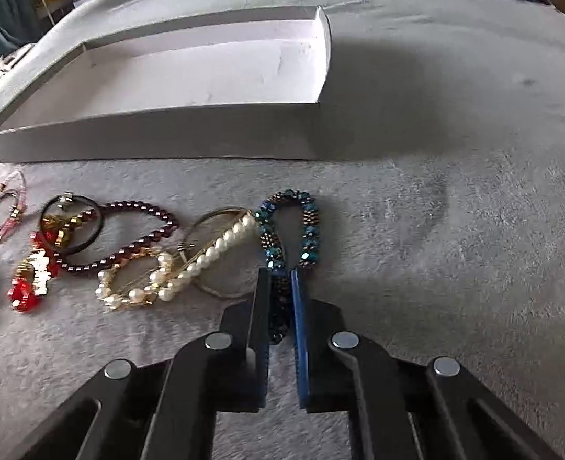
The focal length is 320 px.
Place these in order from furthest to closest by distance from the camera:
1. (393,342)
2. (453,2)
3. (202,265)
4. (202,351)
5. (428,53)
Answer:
(453,2) > (428,53) > (202,265) > (393,342) > (202,351)

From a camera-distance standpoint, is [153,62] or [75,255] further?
[153,62]

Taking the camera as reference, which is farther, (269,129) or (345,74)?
(345,74)

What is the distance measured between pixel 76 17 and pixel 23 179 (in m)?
0.550

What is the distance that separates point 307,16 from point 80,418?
33.1 centimetres

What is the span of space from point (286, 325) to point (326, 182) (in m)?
0.081

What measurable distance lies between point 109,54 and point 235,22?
16.2cm

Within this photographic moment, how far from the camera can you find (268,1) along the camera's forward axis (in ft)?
1.318

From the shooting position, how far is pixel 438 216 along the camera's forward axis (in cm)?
14.8

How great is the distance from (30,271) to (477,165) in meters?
0.269

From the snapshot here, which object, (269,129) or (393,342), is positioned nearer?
(393,342)

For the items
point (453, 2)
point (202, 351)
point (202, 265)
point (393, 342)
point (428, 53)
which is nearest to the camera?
point (202, 351)

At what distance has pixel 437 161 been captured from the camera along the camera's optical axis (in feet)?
0.561

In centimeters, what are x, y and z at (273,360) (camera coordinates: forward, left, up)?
(11.4, 0.3, -4.9)

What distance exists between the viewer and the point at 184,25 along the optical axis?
27.6cm

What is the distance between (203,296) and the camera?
13.2 centimetres

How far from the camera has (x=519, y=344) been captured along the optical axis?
0.337 ft

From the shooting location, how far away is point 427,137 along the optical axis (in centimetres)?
18.4

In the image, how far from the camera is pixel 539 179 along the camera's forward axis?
156 millimetres

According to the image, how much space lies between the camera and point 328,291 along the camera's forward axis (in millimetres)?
130

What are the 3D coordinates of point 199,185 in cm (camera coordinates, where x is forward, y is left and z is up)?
(17.2, 4.6, 2.4)

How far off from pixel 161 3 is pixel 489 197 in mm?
639

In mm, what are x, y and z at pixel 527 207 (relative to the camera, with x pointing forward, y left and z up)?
(145, -140, 9)
